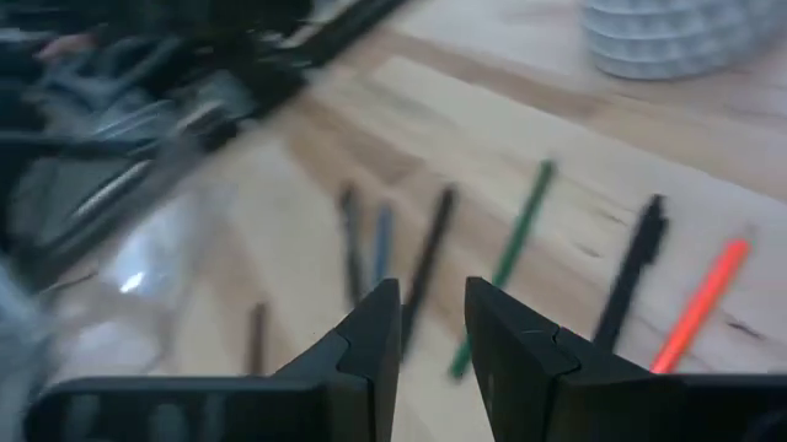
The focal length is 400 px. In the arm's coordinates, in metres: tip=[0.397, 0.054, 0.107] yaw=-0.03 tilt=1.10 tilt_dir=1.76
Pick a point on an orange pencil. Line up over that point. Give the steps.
Orange pencil: pixel (717, 281)
Going straight down, the gripper lands at: (517, 411)
Offset right in the image ≈ 0.109 m
Offset up in the image ≈ 0.047 m
Image right, in the arm's axes = (cos(yaw), sin(yaw)) = (cos(-0.03), sin(-0.03)) = (1.000, -0.030)
Image up, in the arm's axes = (-sin(yaw), cos(yaw)) = (0.030, 1.000)
Move = offset right × image right + offset up × image up = 0.109 × (1.000, -0.030) + 0.047 × (0.030, 1.000) = (0.110, 0.044) m
Goal = tip + move = (0.397, 0.054) + (0.110, 0.044) = (0.507, 0.098) m
Distance to move = √(0.110² + 0.044²) = 0.118 m
Already lined up (within 0.02 m)? 0.118 ≥ 0.02, so no
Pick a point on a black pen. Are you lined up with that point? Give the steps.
Black pen: pixel (654, 222)
Going straight down, the gripper lands at: (517, 411)
Offset right in the image ≈ 0.095 m
Offset up in the image ≈ 0.088 m
Image right, in the arm's axes = (cos(yaw), sin(yaw)) = (cos(-0.03), sin(-0.03)) = (1.000, -0.030)
Image up, in the arm's axes = (-sin(yaw), cos(yaw)) = (0.030, 1.000)
Move = offset right × image right + offset up × image up = 0.095 × (1.000, -0.030) + 0.088 × (0.030, 1.000) = (0.098, 0.085) m
Goal = tip + move = (0.397, 0.054) + (0.098, 0.085) = (0.495, 0.139) m
Distance to move = √(0.098² + 0.085²) = 0.130 m
Lined up (within 0.02 m)? 0.130 ≥ 0.02, so no
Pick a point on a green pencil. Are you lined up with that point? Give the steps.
Green pencil: pixel (518, 238)
Going straight down, the gripper lands at: (517, 411)
Offset right in the image ≈ 0.021 m
Offset up in the image ≈ 0.103 m
Image right, in the arm's axes = (cos(yaw), sin(yaw)) = (cos(-0.03), sin(-0.03)) = (1.000, -0.030)
Image up, in the arm's axes = (-sin(yaw), cos(yaw)) = (0.030, 1.000)
Move = offset right × image right + offset up × image up = 0.021 × (1.000, -0.030) + 0.103 × (0.030, 1.000) = (0.024, 0.102) m
Goal = tip + move = (0.397, 0.054) + (0.024, 0.102) = (0.421, 0.156) m
Distance to move = √(0.024² + 0.102²) = 0.105 m
Lined up (within 0.02 m)? 0.105 ≥ 0.02, so no
